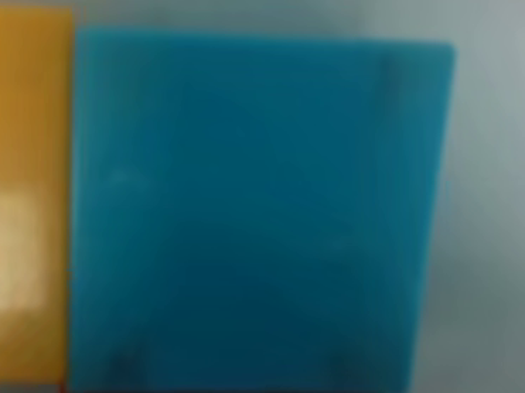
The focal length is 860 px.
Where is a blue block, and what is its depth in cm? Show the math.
Position in the image: (254, 171)
Edge pixels: (72, 210), (429, 222)
Size in pixels = √((429 - 72)² + (222 - 210)²) = 357 px
True size ≈ 4.1 cm
Distance from the camera = focal length · true size / size in pixels = 860 · 4.1 / 357 = 9.9 cm
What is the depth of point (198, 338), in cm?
10.1
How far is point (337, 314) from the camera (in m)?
0.101
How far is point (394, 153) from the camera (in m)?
0.098
